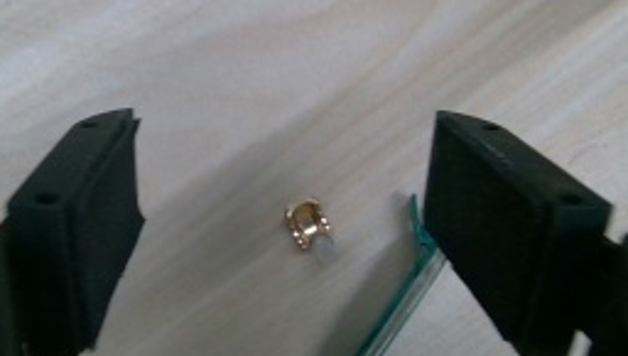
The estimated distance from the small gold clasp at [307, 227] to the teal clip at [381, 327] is 3 cm.
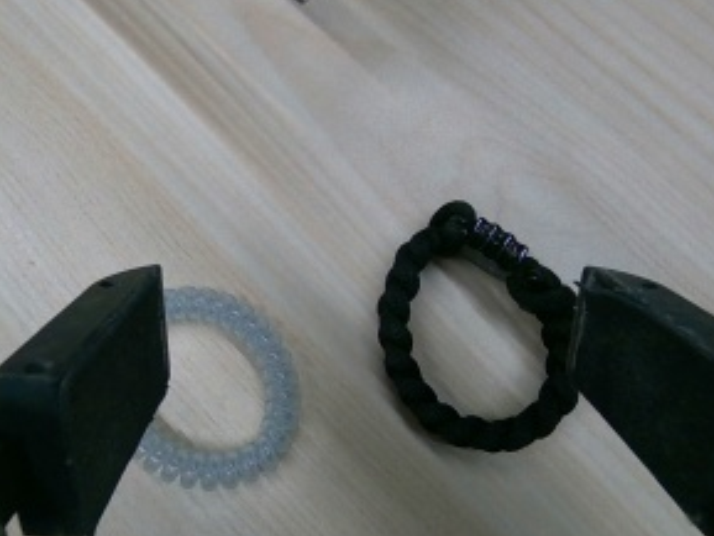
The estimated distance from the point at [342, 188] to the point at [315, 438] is 7 cm.
